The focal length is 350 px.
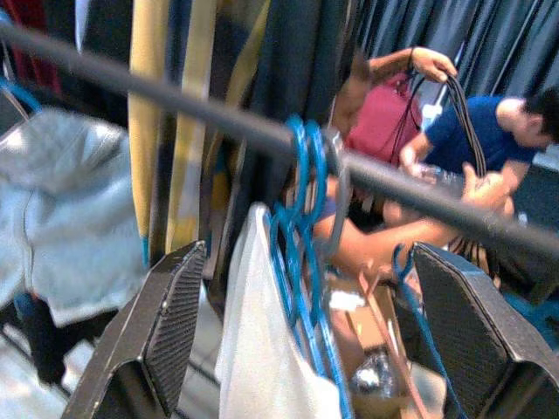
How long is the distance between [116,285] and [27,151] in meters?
0.226

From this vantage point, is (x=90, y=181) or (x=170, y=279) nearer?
(x=170, y=279)

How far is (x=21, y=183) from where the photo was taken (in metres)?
0.396

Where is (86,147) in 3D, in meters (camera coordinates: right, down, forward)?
(-0.218, -0.064, 0.407)

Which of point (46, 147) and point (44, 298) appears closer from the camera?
point (46, 147)

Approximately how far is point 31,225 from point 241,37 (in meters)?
0.333

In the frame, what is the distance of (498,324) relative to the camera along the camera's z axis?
7.3 cm

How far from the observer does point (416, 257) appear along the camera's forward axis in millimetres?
112

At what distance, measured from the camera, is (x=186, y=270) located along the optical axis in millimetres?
92

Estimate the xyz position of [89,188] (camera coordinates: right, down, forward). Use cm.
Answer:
(-22.5, -1.9, 42.4)

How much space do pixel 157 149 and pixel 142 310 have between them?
310 millimetres

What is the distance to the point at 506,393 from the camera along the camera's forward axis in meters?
0.070

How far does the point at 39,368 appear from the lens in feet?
2.025

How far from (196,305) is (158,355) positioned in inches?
0.94

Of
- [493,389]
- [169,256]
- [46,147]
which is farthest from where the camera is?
[46,147]

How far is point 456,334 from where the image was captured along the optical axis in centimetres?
8.4

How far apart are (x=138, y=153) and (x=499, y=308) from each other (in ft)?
1.169

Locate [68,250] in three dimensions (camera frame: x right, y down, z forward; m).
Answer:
(-0.267, 0.061, 0.453)

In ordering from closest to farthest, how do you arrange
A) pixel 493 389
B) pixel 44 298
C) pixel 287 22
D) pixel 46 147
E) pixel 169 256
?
pixel 493 389, pixel 169 256, pixel 287 22, pixel 46 147, pixel 44 298

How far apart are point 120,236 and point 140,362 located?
0.434m

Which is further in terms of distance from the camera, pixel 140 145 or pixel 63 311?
pixel 63 311

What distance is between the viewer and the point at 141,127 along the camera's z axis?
35.3 cm

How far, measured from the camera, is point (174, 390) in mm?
78
